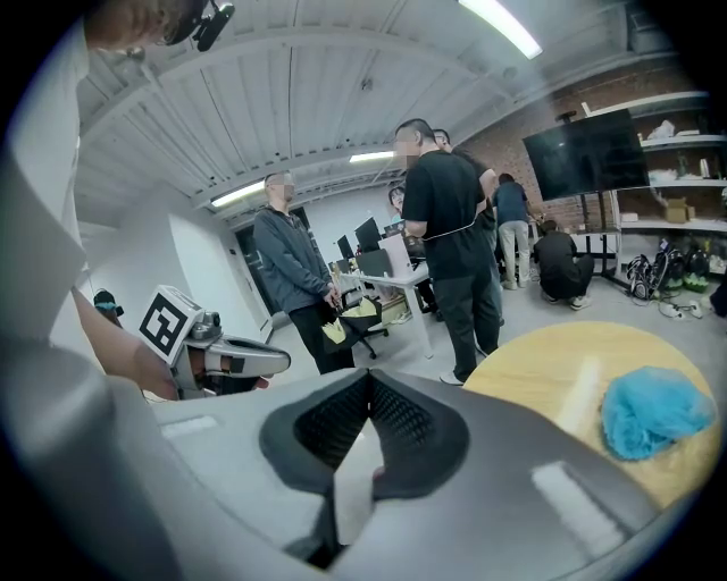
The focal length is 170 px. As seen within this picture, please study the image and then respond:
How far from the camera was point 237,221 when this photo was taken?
331.4 cm

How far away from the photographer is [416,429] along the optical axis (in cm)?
6.5

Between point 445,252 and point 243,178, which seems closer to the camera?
point 445,252

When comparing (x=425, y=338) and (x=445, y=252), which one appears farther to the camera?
(x=425, y=338)

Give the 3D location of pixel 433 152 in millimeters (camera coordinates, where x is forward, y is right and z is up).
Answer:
(671, 313, 635)

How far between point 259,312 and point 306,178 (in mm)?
3050

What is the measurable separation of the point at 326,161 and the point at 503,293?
3.316 metres

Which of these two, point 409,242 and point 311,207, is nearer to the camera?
point 409,242

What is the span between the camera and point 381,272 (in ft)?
4.965

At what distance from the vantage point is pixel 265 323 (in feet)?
11.587

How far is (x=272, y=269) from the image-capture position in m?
0.913

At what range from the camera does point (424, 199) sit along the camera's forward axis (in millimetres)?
678

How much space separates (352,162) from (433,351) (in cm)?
377.1

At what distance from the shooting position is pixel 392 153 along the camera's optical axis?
8.501ft

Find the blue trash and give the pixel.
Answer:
[653, 410]

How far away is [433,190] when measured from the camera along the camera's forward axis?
0.673 metres

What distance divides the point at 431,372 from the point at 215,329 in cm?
141.7

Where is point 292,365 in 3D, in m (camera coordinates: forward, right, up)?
(2.018, -0.977, -1.050)
